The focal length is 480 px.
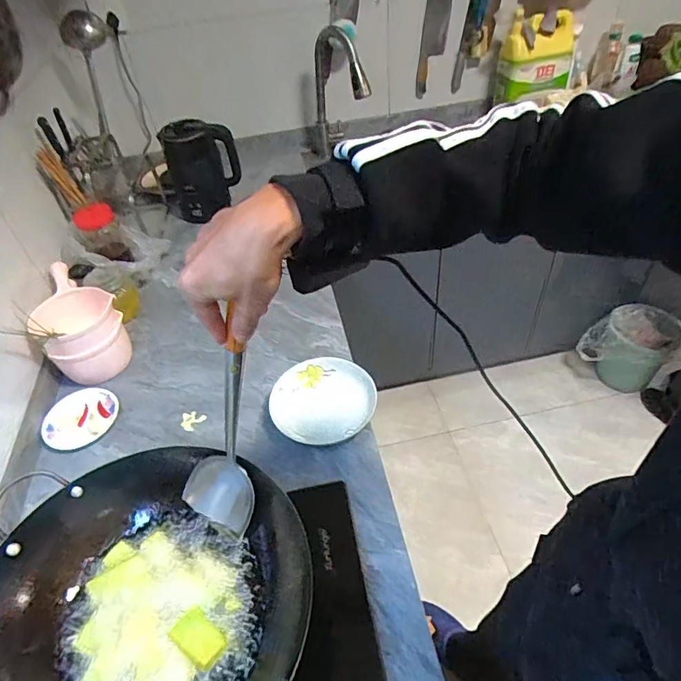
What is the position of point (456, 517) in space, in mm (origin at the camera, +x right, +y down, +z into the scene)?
(338, 517, 1392)

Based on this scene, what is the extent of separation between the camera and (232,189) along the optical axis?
1.233 metres

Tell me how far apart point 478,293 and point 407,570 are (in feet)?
3.705

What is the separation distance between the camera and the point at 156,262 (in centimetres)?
107.1

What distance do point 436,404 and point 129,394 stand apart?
1.047 meters

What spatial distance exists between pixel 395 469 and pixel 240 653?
1003 mm

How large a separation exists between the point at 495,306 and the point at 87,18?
4.479 feet

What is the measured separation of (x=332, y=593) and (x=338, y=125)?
1.096 meters

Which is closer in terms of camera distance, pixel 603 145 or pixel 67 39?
pixel 603 145

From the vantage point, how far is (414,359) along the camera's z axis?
164.7cm

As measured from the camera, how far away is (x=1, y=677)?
445 mm

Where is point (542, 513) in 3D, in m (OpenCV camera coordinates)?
(0.592, 0.505, 1.398)

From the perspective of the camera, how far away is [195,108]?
164.6 centimetres

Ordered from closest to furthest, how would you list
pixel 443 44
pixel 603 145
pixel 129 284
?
1. pixel 603 145
2. pixel 129 284
3. pixel 443 44

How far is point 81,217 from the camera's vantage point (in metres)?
0.981

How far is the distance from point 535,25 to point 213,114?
1.044m

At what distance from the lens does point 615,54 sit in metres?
1.294

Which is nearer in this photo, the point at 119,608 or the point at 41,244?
the point at 119,608

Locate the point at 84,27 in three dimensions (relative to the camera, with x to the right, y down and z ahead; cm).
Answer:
(-54.6, -66.8, 101.9)

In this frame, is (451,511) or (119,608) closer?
(119,608)

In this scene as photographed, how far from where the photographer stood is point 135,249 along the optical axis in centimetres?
104.9

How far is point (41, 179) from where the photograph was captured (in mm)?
975

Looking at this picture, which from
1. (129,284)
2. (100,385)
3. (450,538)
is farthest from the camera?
(450,538)
